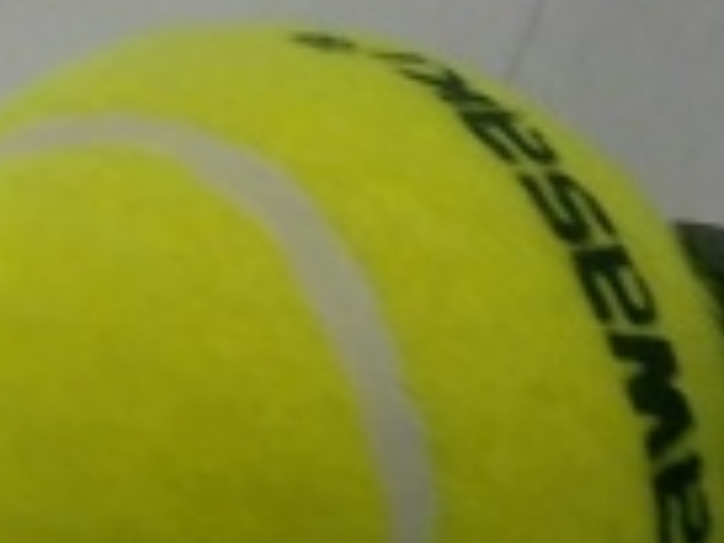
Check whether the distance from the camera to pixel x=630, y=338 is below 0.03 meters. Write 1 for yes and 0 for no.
0
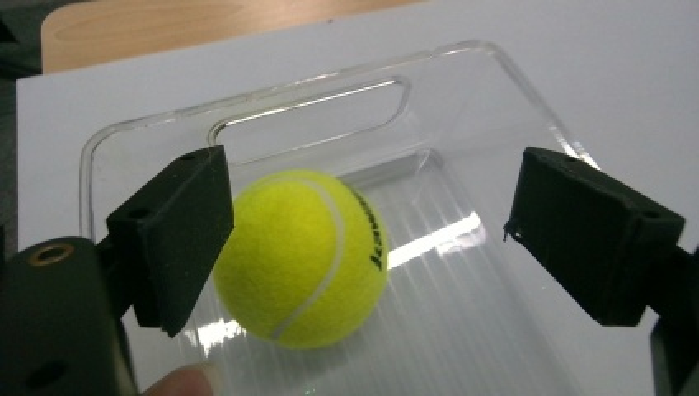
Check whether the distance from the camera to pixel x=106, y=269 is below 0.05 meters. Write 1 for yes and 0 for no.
0
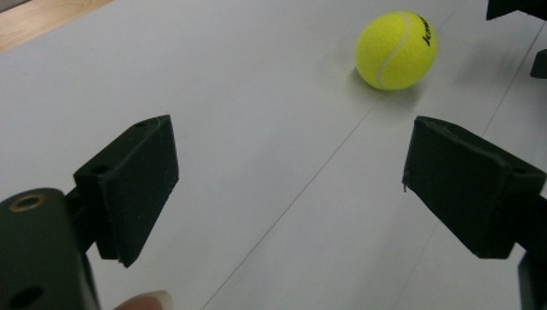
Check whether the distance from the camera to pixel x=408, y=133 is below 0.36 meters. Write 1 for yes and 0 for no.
1
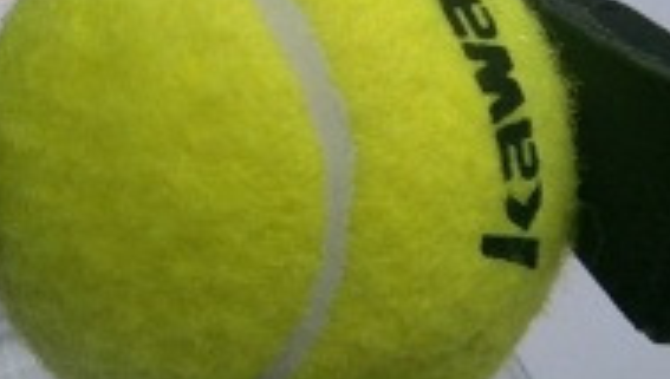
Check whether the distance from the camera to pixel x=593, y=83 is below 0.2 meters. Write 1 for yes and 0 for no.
1
